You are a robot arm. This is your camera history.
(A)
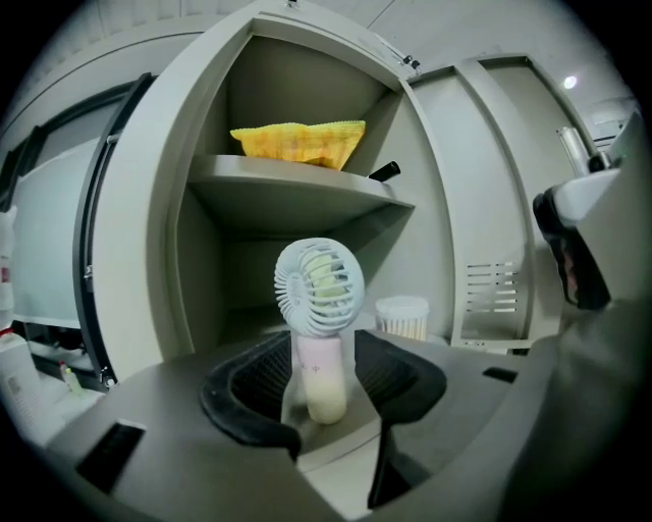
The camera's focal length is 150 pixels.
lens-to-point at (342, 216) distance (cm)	30
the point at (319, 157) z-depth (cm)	13
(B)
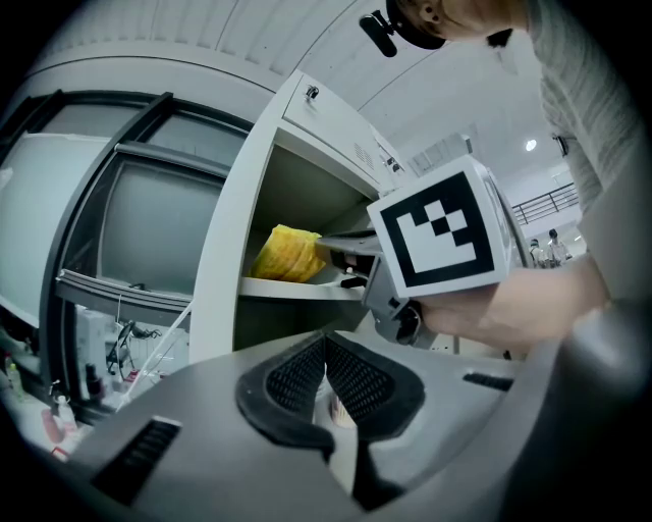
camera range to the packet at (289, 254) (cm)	18
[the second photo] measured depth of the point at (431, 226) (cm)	7
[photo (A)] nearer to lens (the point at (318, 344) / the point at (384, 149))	point at (318, 344)
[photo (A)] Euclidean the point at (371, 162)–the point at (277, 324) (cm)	39
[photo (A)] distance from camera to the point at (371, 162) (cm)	28
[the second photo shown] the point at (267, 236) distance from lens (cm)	56
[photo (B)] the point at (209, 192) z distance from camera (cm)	77
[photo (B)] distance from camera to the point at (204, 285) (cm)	9
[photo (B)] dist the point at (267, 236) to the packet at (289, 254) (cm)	42
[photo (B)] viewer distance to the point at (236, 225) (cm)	12
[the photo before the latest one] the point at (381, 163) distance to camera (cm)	26
